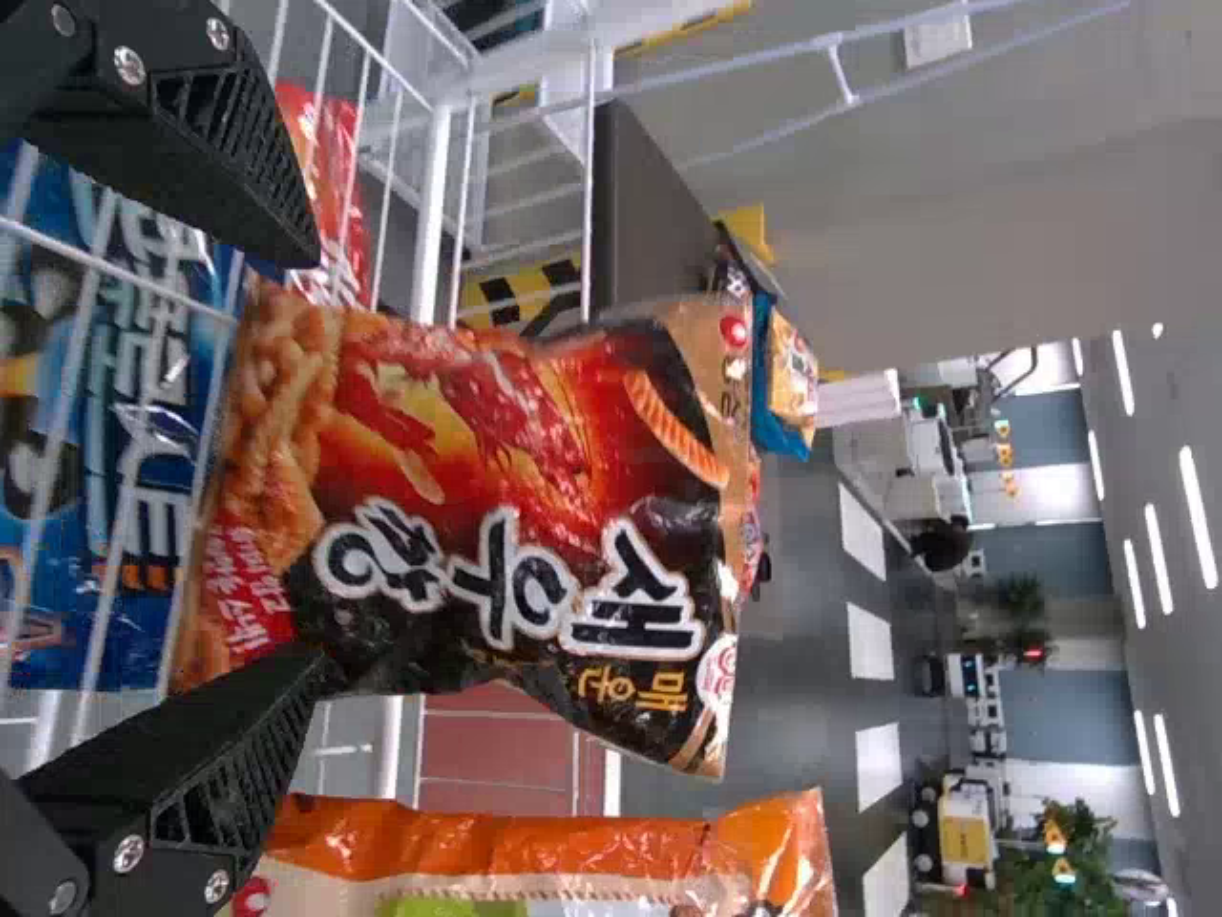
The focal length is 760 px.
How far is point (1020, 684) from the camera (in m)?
8.034
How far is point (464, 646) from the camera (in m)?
0.242
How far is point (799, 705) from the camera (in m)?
4.187
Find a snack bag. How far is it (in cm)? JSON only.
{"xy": [461, 507], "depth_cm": 23.9}
